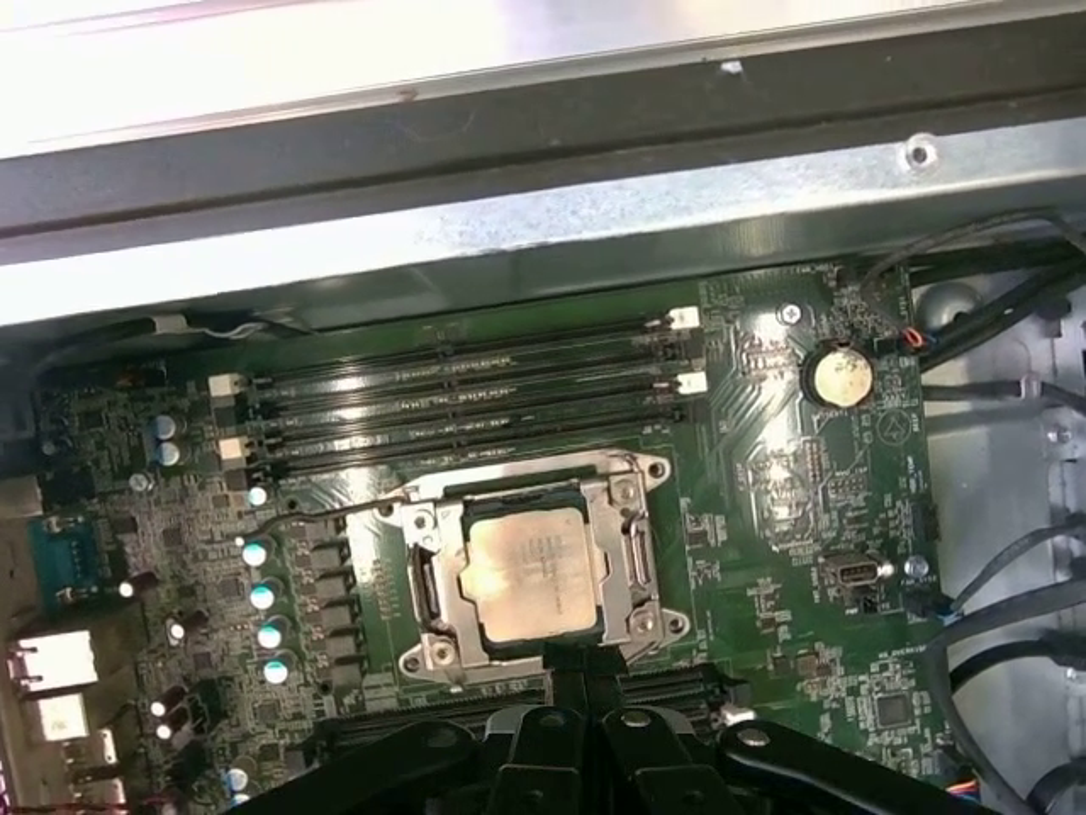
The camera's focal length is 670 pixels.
Question: Toward which side of the frame must the cpu be moved to get to the motherboard at [781, 442]? Select left or right.
[a] left [b] right
Answer: b

Question: Is the cpu narrow enough to grasp if the fingers open to 8 centimetres?
[a] Yes [b] No
Answer: a

Question: To place the motherboard at [781, 442] at the cpu, would a person move it down or up in the picture?
[a] up [b] down
Answer: b

